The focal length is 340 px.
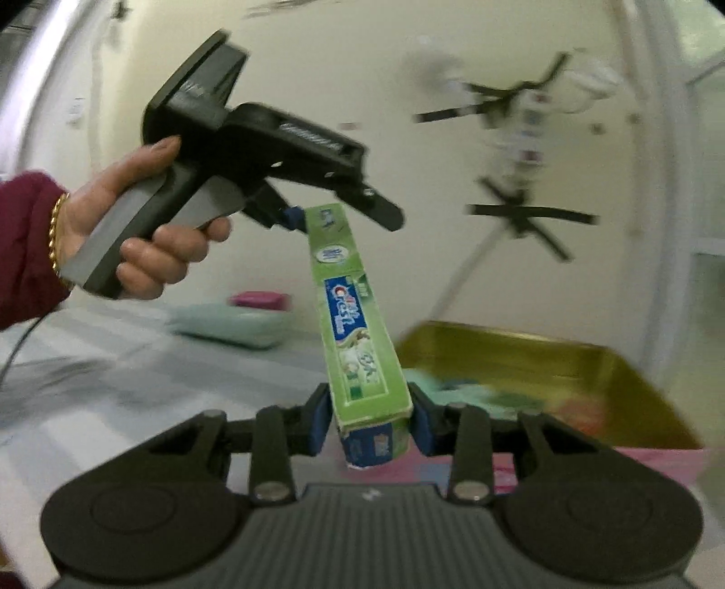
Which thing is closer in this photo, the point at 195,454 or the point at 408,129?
the point at 195,454

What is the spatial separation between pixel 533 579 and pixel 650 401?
14.42 inches

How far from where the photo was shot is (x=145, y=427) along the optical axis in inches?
9.92

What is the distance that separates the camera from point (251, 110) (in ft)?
0.51

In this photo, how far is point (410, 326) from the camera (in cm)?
57.2

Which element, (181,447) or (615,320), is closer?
(181,447)

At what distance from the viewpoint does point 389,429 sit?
115 mm

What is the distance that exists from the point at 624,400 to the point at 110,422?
1.865 ft

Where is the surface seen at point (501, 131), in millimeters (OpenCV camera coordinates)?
(226, -309, 478)

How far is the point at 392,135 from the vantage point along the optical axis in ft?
1.70

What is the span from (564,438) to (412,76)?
617 mm

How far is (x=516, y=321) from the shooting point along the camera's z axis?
53.5cm

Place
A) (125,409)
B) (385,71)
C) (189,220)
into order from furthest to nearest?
(385,71), (125,409), (189,220)

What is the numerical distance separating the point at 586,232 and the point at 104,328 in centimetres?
88.0

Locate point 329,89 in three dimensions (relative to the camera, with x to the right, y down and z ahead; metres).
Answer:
(-0.072, -0.413, 0.521)

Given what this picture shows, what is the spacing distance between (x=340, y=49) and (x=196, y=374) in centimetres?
61.7

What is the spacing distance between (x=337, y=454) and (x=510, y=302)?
399mm

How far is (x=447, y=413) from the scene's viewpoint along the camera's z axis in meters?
0.10

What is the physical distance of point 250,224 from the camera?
1.942 feet

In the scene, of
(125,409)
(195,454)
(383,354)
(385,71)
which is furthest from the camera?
(385,71)

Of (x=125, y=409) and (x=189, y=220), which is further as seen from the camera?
(x=125, y=409)

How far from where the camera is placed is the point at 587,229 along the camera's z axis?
481 millimetres

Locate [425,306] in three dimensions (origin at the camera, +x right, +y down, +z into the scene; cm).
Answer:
(9.5, -1.4, 56.1)
